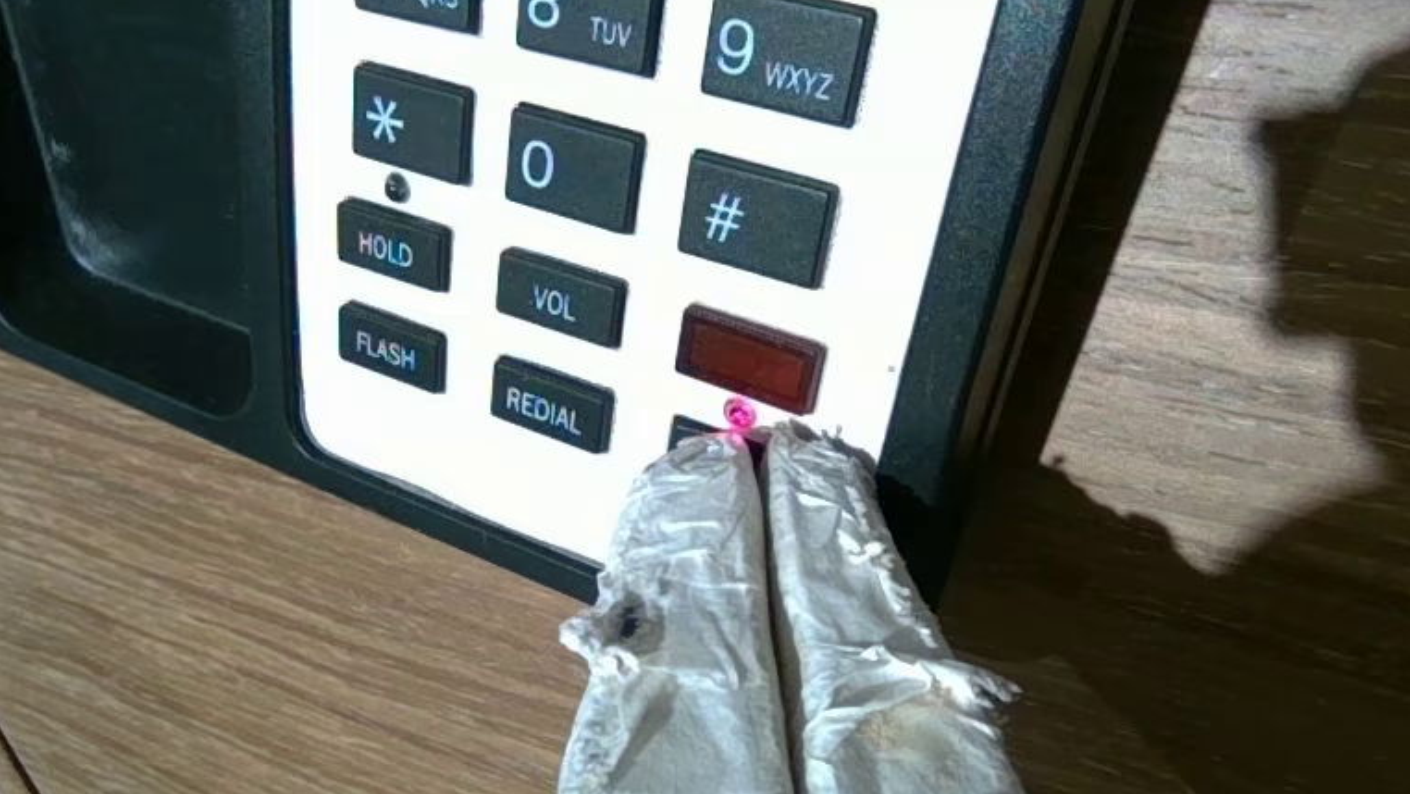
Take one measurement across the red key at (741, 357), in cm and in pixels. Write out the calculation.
Actual size ≈ 1.5 cm
Edge pixels: (680, 338), (819, 382)
Size in pixels = √((819 - 680)² + (382 - 338)²) = 146 px
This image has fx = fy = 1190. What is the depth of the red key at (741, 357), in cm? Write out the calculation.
Distance = focal length × actual size / size in pixels = 1190 × 1.5 / 146 = 12.2 cm
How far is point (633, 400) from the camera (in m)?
0.124
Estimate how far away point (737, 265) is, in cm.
11.1
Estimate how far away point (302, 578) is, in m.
0.202
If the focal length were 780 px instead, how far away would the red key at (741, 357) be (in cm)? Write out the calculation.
Distance = focal length × actual size / size in pixels = 780 × 1.5 / 146 = 8.0 cm
